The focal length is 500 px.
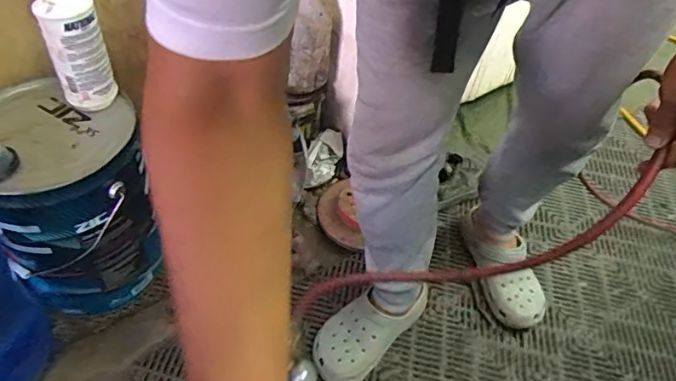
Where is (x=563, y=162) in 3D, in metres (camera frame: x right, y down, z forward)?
(0.364, -0.047, 0.830)

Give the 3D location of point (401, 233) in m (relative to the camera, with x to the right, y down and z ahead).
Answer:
(0.104, 0.071, 0.833)

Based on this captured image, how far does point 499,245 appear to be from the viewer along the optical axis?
3.582 ft

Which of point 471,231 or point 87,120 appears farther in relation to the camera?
point 471,231

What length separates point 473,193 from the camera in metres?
1.248

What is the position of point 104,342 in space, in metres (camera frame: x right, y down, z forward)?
(-0.447, 0.289, 0.935)

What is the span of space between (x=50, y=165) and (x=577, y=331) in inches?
40.98

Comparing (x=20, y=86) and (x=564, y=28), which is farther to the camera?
(x=20, y=86)

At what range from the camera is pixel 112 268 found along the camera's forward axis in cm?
87.4

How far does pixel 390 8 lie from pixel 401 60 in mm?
59

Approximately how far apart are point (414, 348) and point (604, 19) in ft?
2.208

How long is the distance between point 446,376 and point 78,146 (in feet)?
2.563

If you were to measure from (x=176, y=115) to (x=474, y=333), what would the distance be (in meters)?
0.911

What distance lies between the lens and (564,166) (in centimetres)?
83.4

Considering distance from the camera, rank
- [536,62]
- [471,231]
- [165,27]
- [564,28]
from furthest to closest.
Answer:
[471,231], [536,62], [564,28], [165,27]

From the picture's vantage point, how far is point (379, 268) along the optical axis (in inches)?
37.16

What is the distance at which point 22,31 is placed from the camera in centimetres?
79.1

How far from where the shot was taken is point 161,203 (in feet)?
0.883

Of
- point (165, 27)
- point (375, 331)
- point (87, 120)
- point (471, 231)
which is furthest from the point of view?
point (471, 231)

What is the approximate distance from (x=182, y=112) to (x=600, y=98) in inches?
23.22

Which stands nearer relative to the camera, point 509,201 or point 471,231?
point 509,201

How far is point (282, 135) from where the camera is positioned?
0.304 metres

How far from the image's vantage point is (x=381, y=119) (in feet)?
2.070
